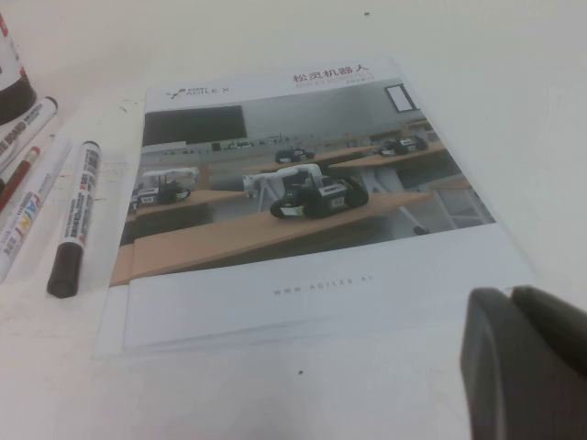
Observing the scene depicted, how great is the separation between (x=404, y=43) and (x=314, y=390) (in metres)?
0.386

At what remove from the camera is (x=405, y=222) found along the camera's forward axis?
1.106 ft

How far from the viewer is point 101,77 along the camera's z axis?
1.759 ft

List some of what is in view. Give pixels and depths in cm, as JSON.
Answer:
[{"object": "pen", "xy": [73, 217], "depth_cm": 36.3}]

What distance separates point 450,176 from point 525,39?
9.09 inches

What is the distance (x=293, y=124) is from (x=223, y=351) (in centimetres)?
21.8

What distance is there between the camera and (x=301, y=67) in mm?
514

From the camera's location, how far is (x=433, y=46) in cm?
52.1

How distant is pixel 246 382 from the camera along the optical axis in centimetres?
26.3

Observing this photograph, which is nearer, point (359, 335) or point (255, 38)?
point (359, 335)

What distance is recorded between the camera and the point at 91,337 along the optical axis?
29.3 centimetres

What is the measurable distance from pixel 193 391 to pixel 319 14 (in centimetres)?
47.2

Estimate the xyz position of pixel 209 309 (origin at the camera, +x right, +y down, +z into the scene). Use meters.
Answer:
(-0.041, 0.045, 0.299)

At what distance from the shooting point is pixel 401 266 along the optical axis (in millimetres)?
310

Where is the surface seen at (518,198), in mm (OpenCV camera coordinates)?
(144, -17, 345)

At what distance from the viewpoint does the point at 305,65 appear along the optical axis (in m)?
0.517

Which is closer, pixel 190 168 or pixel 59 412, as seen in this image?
pixel 59 412

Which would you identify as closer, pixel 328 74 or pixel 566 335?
pixel 566 335
